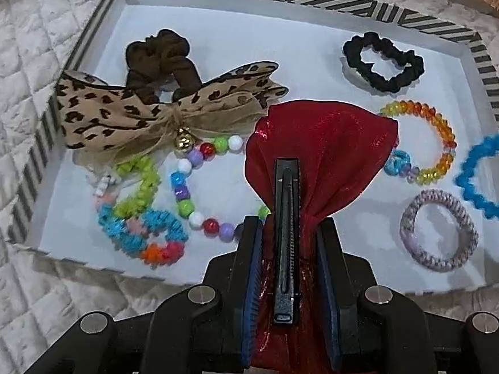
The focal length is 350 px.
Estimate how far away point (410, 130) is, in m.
0.26
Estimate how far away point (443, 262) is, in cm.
20.8
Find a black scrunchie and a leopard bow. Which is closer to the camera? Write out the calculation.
Black scrunchie: at (412, 66), depth ≈ 27.4 cm
Leopard bow: at (102, 118), depth ≈ 18.3 cm
Depths: 18.3 < 27.4
Closer to the camera: leopard bow
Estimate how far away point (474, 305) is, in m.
0.20
